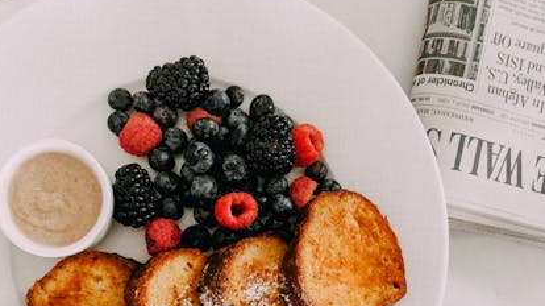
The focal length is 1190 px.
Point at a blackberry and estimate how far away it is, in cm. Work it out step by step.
Position in the image: (179, 82)
Edges: (146, 87), (208, 78)
Size in the image = sqrt((208 - 146)**2 + (87 - 78)**2) = 63 px
True size ~ 3.3 cm
Distance = focal length * true size / size in the image = 1190 * 3.3 / 63 = 62.3 cm
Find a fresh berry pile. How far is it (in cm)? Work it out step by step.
Position in the image: (209, 160)
Edges: (109, 128), (336, 189)
Size in the image = sqrt((336 - 109)**2 + (189 - 128)**2) = 235 px
True size ~ 12.3 cm
Distance = focal length * true size / size in the image = 1190 * 12.3 / 235 = 62.3 cm
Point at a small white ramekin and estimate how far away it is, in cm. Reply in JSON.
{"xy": [5, 206], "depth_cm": 60.9}
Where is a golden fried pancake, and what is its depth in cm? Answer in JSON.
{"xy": [344, 263], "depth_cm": 61.8}
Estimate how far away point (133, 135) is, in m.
0.62
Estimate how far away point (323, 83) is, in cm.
63.4
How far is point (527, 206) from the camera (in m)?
0.65
